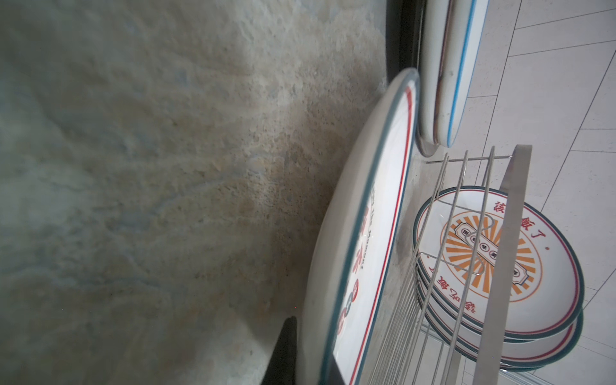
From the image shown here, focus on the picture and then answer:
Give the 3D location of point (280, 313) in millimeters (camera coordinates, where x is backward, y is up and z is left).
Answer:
(-122, -57, 9)

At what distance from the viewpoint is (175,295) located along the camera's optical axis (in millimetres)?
73

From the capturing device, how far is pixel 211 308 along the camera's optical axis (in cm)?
8.5

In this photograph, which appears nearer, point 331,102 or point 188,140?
point 188,140

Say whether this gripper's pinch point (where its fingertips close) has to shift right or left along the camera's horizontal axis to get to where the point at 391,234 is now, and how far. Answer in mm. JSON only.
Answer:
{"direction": "right", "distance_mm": 94}

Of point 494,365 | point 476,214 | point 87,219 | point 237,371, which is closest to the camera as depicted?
point 87,219

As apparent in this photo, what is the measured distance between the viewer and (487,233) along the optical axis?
29.0 centimetres

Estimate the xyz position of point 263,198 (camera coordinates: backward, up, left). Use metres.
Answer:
(-0.095, 0.003, 0.015)

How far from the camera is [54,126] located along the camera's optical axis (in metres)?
0.045

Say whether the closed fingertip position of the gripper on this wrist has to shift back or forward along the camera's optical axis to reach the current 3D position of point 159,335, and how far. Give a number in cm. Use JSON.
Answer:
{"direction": "back", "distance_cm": 2.3}

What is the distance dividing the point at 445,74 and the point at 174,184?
6.36 inches

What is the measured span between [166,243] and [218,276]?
0.082ft

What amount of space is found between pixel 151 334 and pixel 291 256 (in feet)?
0.221

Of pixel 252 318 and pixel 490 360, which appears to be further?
pixel 490 360

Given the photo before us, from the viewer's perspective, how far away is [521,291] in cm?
25.5

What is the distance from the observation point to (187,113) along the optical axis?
64 millimetres

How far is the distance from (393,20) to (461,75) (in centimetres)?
6.7

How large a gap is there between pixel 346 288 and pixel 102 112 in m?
0.076

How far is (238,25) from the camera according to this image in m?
0.071

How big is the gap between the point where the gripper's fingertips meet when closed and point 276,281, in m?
0.025

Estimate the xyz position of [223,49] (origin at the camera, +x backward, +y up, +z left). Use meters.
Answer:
(-0.069, 0.047, 0.024)

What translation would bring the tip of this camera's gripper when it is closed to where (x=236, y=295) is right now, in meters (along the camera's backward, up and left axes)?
(0.000, 0.014, 0.026)

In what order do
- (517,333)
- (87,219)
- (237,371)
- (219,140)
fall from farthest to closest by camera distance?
(517,333) > (237,371) > (219,140) > (87,219)

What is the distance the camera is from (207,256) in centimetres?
7.9

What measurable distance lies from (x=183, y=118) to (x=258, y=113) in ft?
0.095

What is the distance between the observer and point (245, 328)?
0.335 feet

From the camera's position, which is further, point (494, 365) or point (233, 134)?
point (494, 365)
